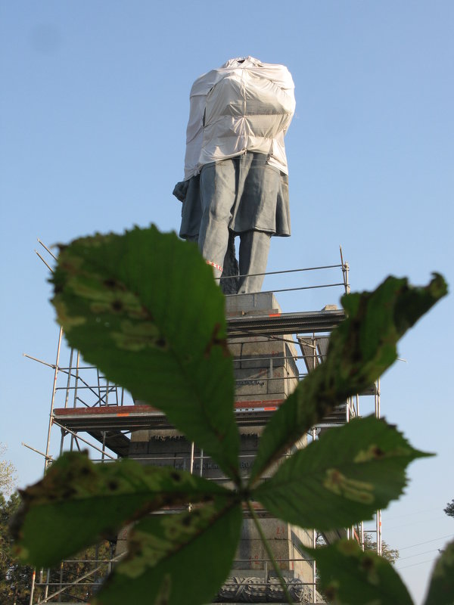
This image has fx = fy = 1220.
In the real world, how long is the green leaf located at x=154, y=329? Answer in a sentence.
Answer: The longest visible dimension of the green leaf located at x=154, y=329 is 141 mm.
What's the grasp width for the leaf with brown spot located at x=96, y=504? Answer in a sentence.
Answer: Measured across, the leaf with brown spot located at x=96, y=504 comes to 41 mm.
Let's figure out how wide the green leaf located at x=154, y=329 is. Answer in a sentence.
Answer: The real-world width of the green leaf located at x=154, y=329 is close to 70 mm.
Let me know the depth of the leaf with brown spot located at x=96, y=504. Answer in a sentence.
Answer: The z-distance from the camera to the leaf with brown spot located at x=96, y=504 is 605 mm.
